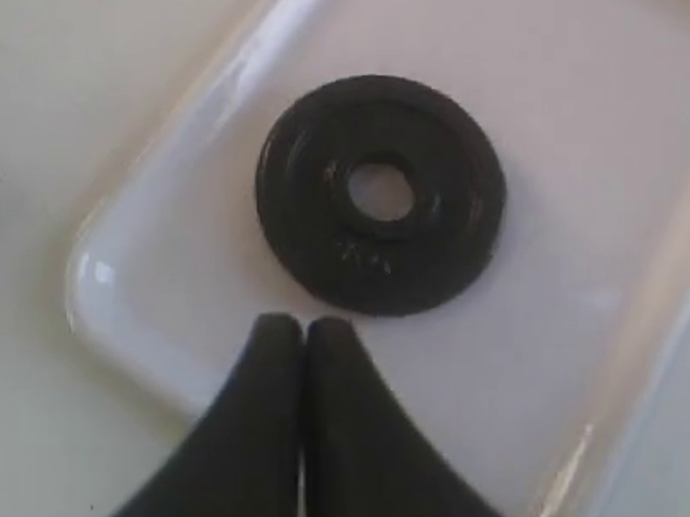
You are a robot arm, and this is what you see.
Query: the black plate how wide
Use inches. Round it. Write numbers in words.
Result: four inches
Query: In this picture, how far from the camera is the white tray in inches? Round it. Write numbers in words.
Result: thirteen inches
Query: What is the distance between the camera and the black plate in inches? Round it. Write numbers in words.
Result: thirteen inches
